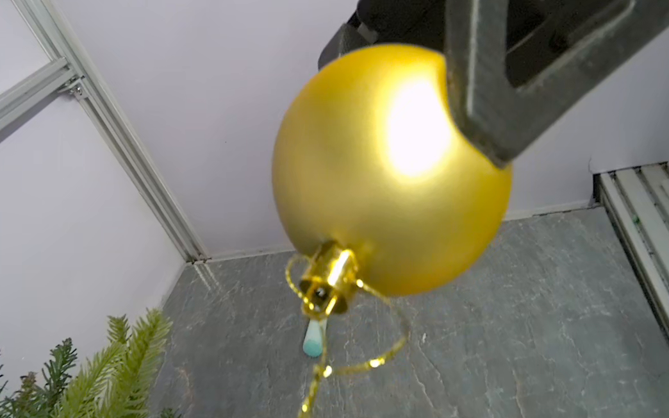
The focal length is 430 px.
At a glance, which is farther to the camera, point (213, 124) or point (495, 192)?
point (213, 124)

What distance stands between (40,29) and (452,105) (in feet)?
2.498

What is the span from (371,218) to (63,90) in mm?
745

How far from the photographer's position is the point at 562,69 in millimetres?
96

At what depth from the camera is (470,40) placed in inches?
3.35

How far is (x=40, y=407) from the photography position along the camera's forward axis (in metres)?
0.223

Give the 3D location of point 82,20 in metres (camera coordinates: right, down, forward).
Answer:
(-0.397, -0.276, 0.637)

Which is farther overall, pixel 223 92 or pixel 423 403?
pixel 223 92

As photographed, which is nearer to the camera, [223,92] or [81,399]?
[81,399]

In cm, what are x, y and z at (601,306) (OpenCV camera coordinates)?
(29.0, 9.9, 50.8)

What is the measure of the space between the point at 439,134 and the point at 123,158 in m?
0.789

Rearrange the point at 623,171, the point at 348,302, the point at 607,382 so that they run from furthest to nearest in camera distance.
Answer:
the point at 623,171 > the point at 607,382 > the point at 348,302

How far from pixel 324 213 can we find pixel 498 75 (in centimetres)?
4.3

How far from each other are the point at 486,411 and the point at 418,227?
0.438m

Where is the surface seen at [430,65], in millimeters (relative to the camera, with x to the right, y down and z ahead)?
(19, -28, 91)

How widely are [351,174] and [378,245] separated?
15 millimetres

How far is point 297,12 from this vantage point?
1.931ft

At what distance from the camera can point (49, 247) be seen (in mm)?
605

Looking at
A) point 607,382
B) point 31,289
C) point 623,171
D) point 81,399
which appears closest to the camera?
point 81,399

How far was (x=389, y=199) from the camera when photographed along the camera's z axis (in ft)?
0.288

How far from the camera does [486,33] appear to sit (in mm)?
86

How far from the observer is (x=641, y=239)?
1.861ft

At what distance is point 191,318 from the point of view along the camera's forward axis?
710mm
